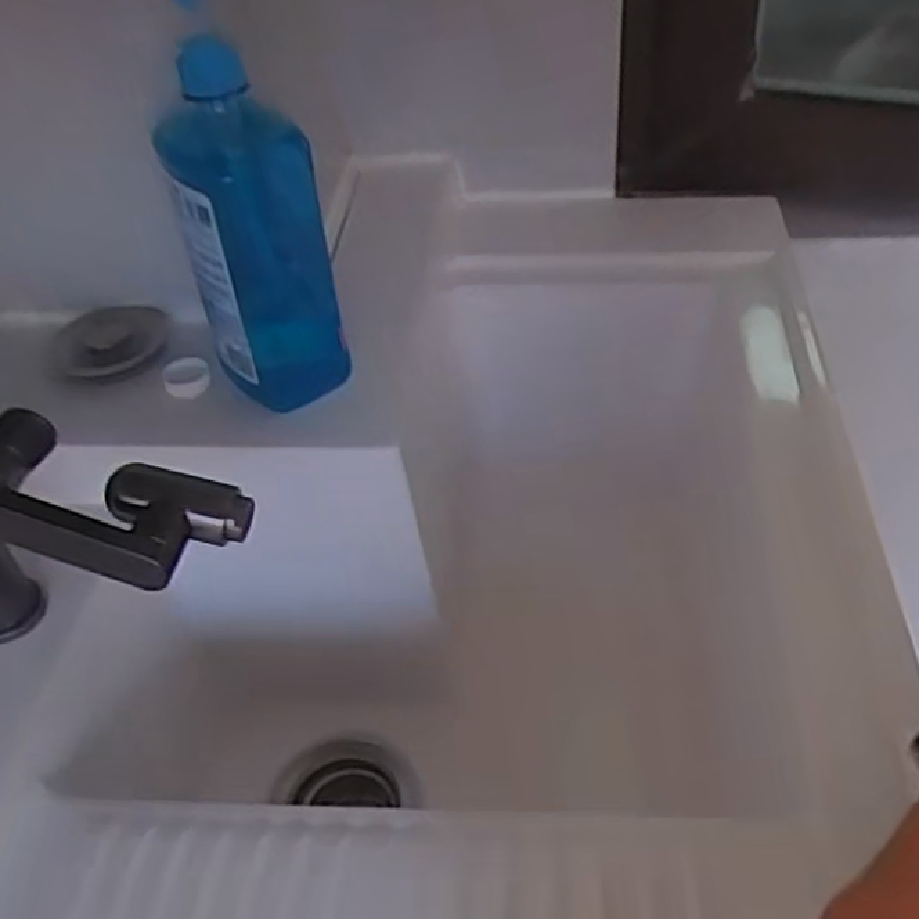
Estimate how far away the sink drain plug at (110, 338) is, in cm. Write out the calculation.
Endpoints: (51, 353), (169, 335)
Real size ≈ 8.5 cm
Size in the image = √((169 − 51)² + (353 − 335)²) = 119 px
Focal length ≈ 950 px
Distance from the camera = focal length × real size / size in the image = 950 × 8.5 / 119 = 67.9 cm
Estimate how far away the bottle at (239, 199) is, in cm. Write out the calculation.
Endpoints: (196, 34), (310, 403)
Real size ≈ 23.4 cm
Size in the image = √((310 − 196)² + (403 − 34)²) = 386 px
Distance from the camera = focal length × real size / size in the image = 950 × 23.4 / 386 = 57.6 cm
